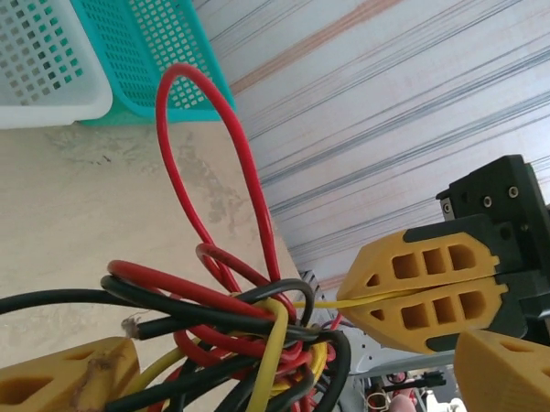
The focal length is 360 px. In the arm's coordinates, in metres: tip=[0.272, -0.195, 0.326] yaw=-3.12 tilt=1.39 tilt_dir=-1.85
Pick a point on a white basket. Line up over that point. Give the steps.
White basket: pixel (53, 81)
Going straight down, the gripper lands at: (244, 360)
Error right in the picture ~ -0.070 m
Error up in the picture ~ 0.300 m
Picture right, in the arm's axes = (cos(yaw), sin(yaw)) = (cos(-3.12), sin(-3.12)) = (-1.000, -0.022)
Picture up, in the arm's axes = (-sin(yaw), cos(yaw)) = (0.022, -1.000)
Move = error right * picture right + error up * picture up = -0.070 * (-1.000, -0.022) + 0.300 * (0.022, -1.000) = (0.077, -0.298) m
Target = tip + move = (0.272, -0.195) + (0.077, -0.298) = (0.349, -0.493) m
Distance to move = sqrt(0.077**2 + (-0.298)**2) = 0.308 m
Already lined up (within 0.02 m)? 0.308 >= 0.02, so no
